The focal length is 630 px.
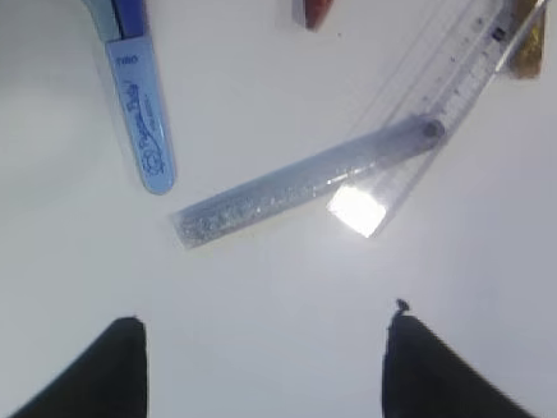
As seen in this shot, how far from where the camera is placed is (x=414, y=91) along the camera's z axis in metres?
0.293

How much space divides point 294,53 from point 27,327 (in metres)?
0.177

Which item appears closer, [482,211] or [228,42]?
[228,42]

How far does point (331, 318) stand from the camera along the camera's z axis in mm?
312

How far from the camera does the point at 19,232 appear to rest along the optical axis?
0.281 m

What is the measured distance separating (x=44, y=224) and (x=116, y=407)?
204mm

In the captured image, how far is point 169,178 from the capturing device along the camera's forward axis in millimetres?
281

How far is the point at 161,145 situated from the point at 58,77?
53 millimetres

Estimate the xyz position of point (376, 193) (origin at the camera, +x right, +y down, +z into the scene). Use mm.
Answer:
(46, -7, 299)

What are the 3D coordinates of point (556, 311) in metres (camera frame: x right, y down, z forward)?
(0.141, 0.052, 0.329)

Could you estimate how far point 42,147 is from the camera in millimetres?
275

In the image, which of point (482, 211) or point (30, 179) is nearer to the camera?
point (30, 179)

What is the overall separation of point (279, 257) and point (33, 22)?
0.495 feet

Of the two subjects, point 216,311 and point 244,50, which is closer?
point 244,50

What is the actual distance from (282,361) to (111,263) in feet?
0.318

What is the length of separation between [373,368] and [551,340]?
0.094m

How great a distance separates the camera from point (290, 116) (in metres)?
0.288

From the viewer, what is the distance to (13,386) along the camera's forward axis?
0.297m

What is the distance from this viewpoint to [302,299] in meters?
0.308

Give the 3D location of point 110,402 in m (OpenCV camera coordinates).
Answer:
(-0.025, 0.029, 0.094)

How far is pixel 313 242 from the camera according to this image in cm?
30.2
